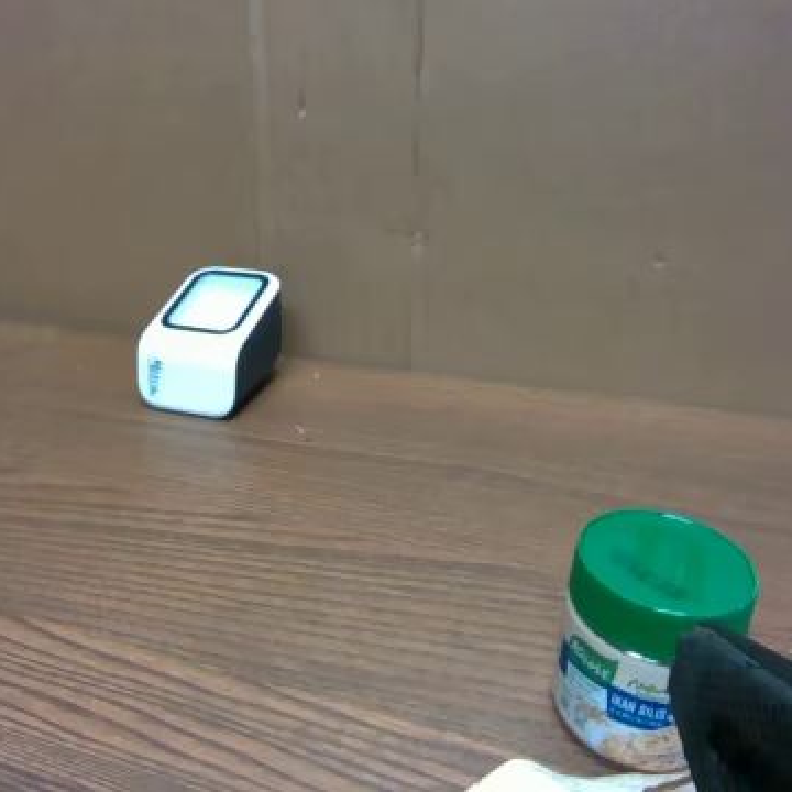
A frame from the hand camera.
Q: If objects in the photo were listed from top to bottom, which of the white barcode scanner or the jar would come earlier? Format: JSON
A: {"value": "the white barcode scanner"}
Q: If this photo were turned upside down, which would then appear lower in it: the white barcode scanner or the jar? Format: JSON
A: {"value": "the white barcode scanner"}
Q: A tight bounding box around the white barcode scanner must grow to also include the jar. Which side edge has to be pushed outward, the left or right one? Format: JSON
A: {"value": "right"}
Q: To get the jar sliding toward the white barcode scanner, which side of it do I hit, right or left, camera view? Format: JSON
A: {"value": "right"}
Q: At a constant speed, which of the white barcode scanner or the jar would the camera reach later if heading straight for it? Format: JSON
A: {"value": "the white barcode scanner"}
